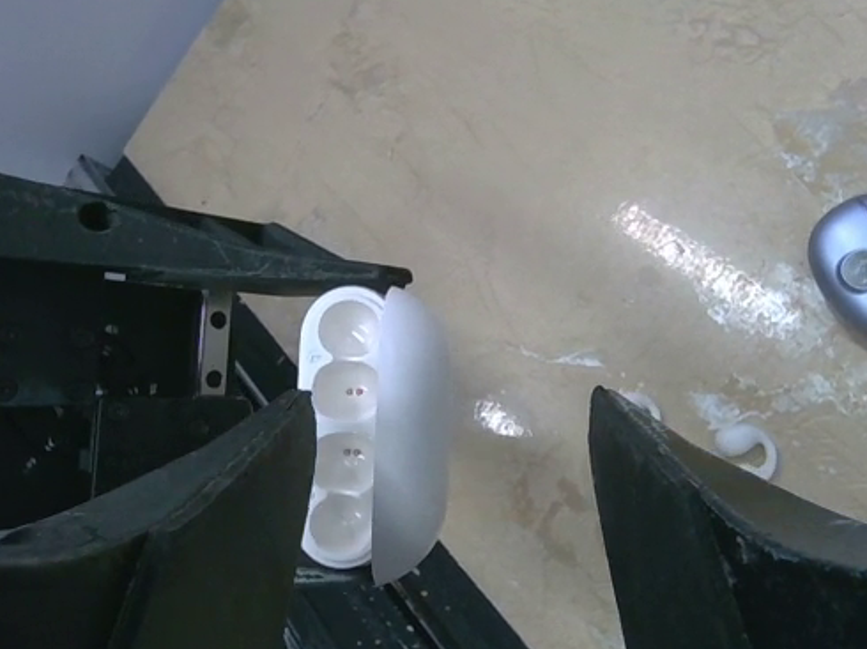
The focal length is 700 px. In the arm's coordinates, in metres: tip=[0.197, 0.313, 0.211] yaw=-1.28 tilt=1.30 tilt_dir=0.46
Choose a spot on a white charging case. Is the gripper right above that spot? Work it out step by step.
White charging case: pixel (374, 363)
Where the gripper would land: (687, 497)
Gap right in the image ≈ -0.022 m
Gap up in the image ≈ 0.013 m
Image right, in the arm's axes = (cos(yaw), sin(yaw)) = (cos(-1.28), sin(-1.28)) = (0.287, -0.958)
Image up, in the arm's axes = (-sin(yaw), cos(yaw)) = (0.958, 0.287)
Move = gap right · image right + gap up · image up = -0.022 · (0.287, -0.958) + 0.013 · (0.958, 0.287) = (0.006, 0.025) m
Target = tip + move = (0.197, 0.313) + (0.006, 0.025) = (0.203, 0.338) m
Distance to move = √(0.006² + 0.025²) = 0.026 m
Lined up (within 0.02 m)? 0.026 ≥ 0.02, so no
